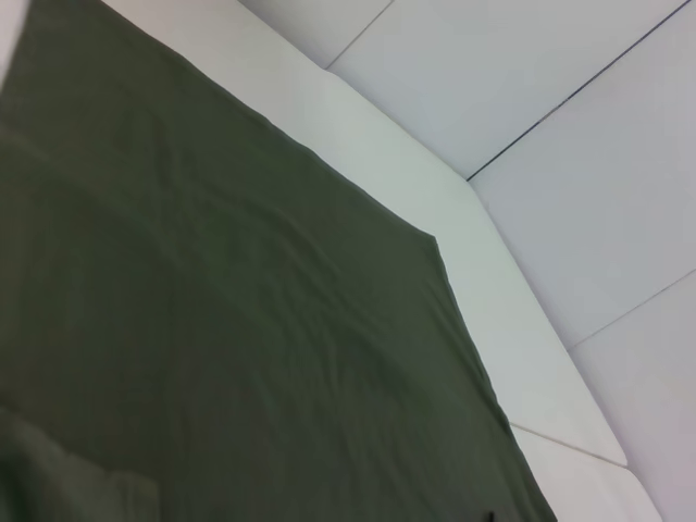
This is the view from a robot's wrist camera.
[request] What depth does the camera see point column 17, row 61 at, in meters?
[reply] 0.420
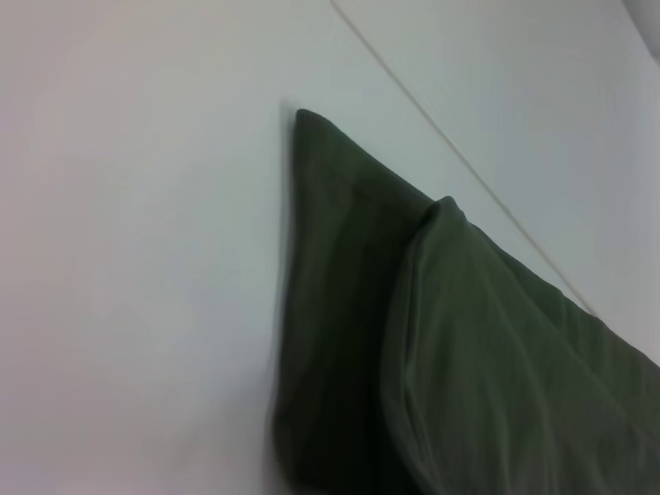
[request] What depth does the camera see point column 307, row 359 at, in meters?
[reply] 0.231
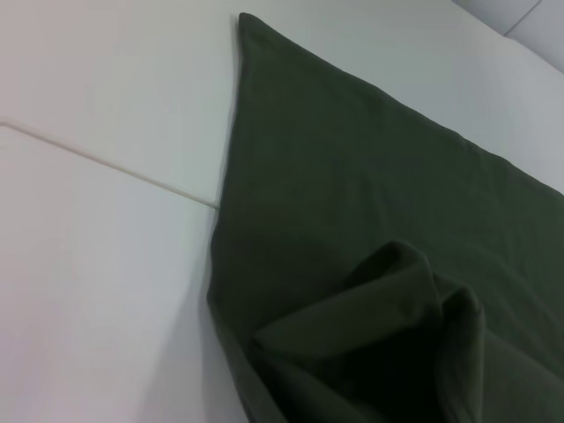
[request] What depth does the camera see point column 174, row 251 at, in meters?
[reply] 0.271
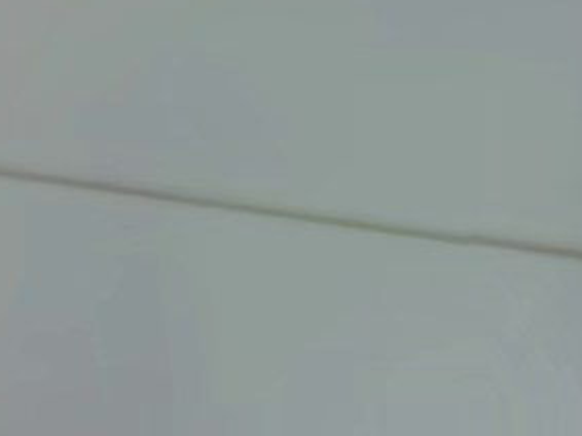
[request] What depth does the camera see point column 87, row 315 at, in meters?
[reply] 0.312
